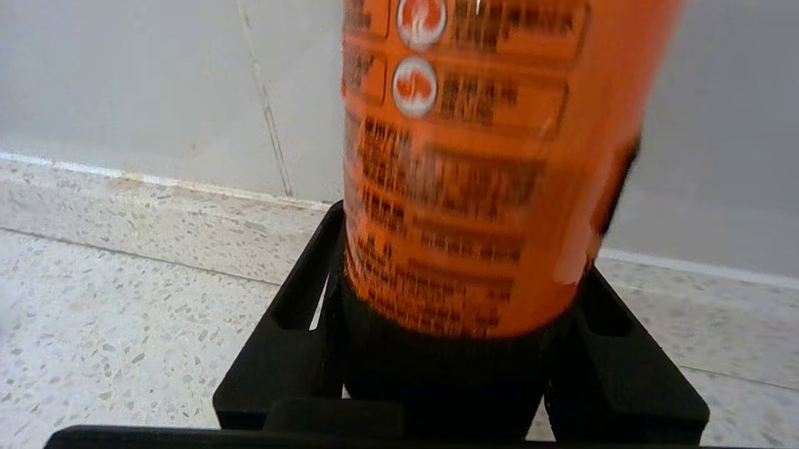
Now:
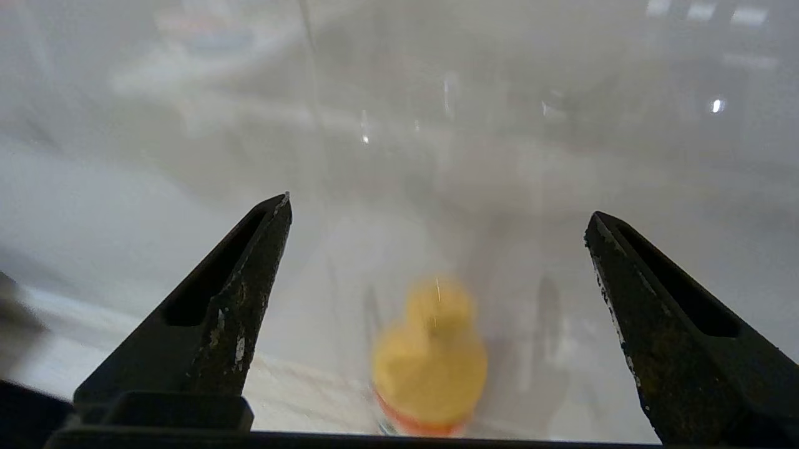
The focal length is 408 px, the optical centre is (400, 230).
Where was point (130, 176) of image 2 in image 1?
out of view
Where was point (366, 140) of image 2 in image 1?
out of view
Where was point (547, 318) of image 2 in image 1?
out of view
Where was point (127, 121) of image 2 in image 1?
out of view
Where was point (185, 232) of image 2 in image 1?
out of view
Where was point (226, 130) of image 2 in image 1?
out of view
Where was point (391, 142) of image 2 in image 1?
out of view
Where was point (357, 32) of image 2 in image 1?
out of view
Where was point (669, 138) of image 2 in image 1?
out of view
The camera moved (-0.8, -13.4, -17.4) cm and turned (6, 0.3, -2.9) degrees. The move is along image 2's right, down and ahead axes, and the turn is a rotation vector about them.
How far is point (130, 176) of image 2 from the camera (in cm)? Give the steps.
Same point in image 1: out of view, so can't triangulate
Depth ≈ 28.5 cm
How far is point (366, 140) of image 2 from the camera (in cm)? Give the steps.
Same point in image 1: out of view, so can't triangulate
Depth ≈ 23.6 cm
